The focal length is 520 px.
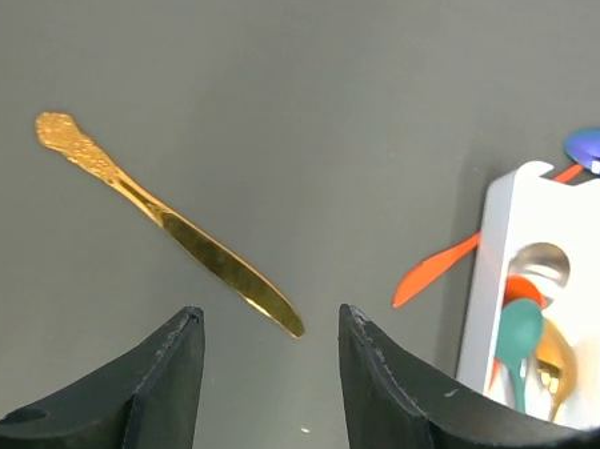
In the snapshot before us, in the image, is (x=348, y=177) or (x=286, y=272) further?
(x=348, y=177)

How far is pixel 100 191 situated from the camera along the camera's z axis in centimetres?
34.0

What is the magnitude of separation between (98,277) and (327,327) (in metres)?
0.15

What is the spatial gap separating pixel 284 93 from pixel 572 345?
0.885 ft

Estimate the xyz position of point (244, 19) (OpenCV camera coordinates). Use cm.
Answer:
(-4.1, -15.1, 39.0)

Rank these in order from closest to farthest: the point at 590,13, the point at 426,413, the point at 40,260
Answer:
the point at 426,413 < the point at 40,260 < the point at 590,13

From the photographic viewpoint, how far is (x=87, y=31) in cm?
36.4

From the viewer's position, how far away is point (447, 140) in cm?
39.8

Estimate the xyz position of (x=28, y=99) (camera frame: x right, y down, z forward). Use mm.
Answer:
(-185, -85, 345)

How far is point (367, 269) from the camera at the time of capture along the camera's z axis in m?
0.36

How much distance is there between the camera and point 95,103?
353mm

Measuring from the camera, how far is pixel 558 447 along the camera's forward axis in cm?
4.1

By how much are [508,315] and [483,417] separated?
290mm

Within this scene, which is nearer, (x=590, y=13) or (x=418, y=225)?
(x=418, y=225)

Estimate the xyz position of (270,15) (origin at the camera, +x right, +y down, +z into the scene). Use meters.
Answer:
(-0.023, -0.156, 0.394)

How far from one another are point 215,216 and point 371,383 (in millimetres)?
266

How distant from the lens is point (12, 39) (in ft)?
1.16

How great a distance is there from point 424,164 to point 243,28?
16.6 cm

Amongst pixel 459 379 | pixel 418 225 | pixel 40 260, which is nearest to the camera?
pixel 40 260

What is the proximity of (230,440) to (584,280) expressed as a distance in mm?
274

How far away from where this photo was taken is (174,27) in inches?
14.86

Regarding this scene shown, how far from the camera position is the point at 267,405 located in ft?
1.08

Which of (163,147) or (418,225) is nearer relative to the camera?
(163,147)
